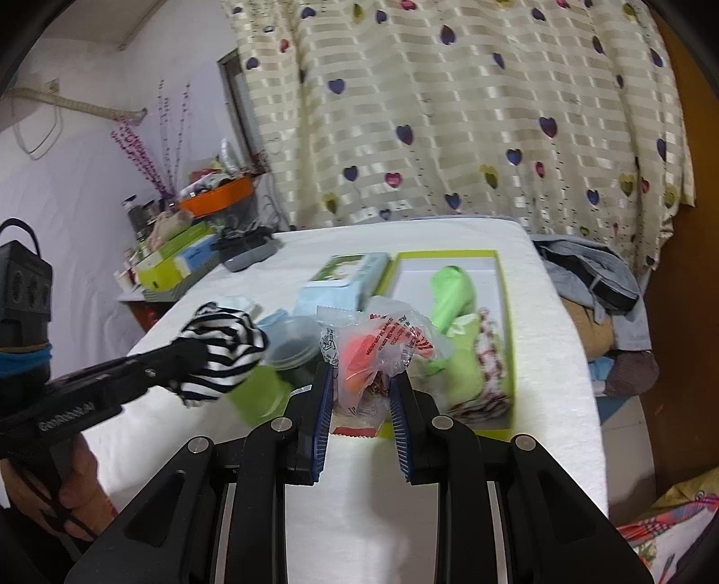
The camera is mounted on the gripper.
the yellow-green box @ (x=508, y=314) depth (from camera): 10 inches
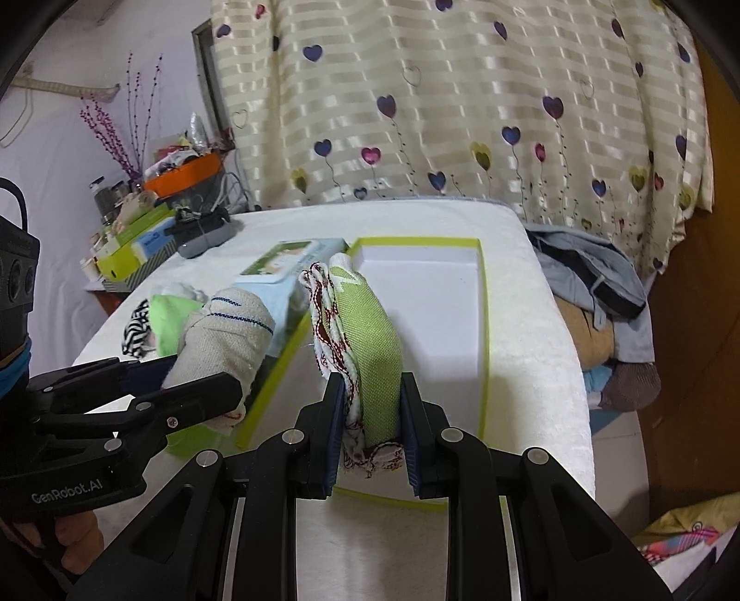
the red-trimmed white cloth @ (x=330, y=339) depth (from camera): 5 inches
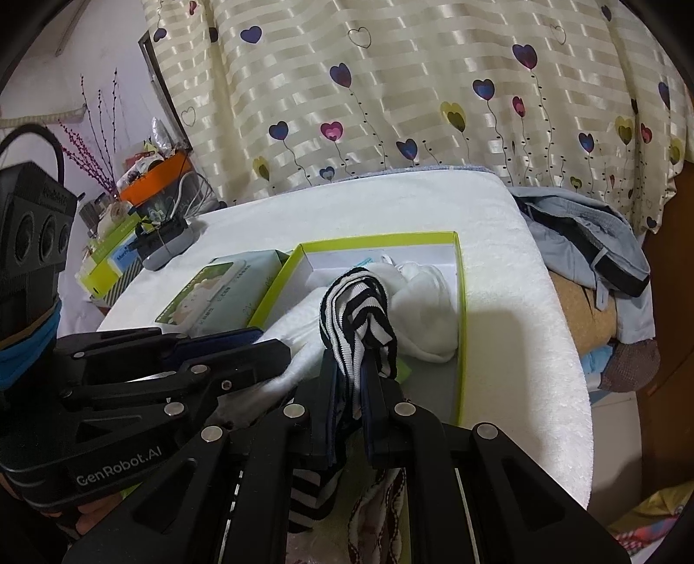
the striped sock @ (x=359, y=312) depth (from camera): 5 inches
